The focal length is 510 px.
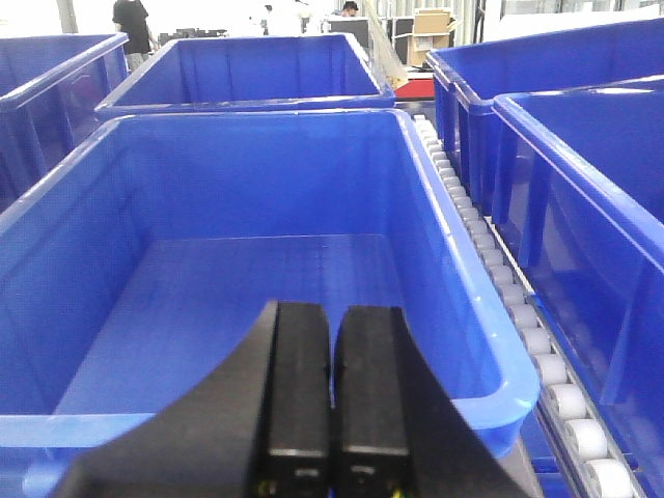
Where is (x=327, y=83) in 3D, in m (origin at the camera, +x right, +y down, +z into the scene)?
(0.014, -0.282, 1.013)

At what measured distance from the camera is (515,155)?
1.827 ft

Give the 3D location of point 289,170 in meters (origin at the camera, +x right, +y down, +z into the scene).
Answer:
(-0.035, -0.064, 0.589)

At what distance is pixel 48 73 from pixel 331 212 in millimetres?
471

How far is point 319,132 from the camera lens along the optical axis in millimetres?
567

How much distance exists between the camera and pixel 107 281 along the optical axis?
1.678 ft

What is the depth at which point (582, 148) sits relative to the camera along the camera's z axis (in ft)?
2.016

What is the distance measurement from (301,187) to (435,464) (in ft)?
1.758

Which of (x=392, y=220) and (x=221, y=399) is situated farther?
(x=392, y=220)

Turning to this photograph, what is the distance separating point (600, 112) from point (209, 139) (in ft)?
1.469

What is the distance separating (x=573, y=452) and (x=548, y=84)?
71.9 centimetres

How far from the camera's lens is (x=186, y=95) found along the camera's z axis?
1005mm

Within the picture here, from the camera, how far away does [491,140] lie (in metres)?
0.633

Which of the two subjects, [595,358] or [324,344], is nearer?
[324,344]

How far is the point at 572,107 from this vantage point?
23.36 inches

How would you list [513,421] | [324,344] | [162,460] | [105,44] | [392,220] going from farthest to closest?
[105,44]
[392,220]
[513,421]
[324,344]
[162,460]

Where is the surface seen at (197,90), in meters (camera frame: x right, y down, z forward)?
(-0.245, -0.271, 1.028)

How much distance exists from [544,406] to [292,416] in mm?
411

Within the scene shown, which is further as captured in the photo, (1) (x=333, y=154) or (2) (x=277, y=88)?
(2) (x=277, y=88)

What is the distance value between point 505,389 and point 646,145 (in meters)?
0.532

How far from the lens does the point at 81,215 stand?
460mm

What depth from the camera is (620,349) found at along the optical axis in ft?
1.199

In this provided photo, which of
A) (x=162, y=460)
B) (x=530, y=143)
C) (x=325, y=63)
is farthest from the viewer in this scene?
(x=325, y=63)
